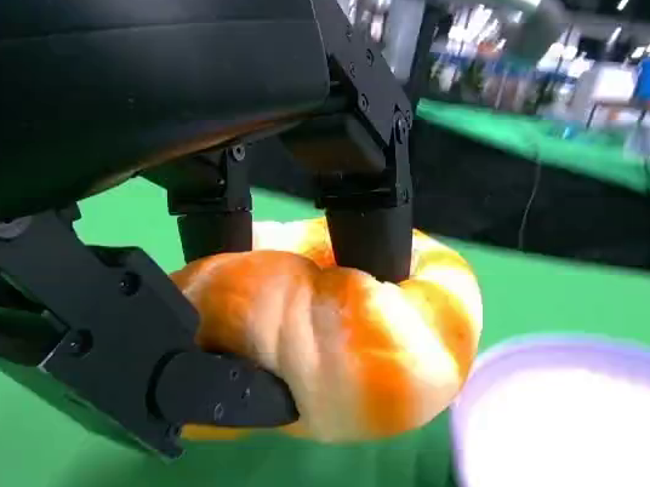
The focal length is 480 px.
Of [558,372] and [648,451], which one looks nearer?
[648,451]

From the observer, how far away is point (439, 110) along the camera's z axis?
2.590ft

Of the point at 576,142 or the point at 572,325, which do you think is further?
the point at 576,142

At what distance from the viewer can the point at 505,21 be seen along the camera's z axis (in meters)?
1.333

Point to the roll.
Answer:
[345,333]

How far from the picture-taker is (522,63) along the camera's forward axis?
1.428m

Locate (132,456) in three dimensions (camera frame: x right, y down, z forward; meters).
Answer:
(-0.065, 0.073, 0.164)

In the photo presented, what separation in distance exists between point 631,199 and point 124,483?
84.5cm

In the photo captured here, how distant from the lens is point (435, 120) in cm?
77.8

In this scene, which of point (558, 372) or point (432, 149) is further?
point (432, 149)

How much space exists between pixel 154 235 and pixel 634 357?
0.319 meters

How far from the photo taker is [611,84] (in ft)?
5.743

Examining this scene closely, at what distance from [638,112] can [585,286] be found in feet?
2.107

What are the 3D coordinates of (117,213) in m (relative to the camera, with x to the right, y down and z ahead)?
(-0.171, -0.025, 0.397)

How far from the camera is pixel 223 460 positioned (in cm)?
16.8

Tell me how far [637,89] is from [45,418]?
1.038m

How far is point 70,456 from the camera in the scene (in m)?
0.161

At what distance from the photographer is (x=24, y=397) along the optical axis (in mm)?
182
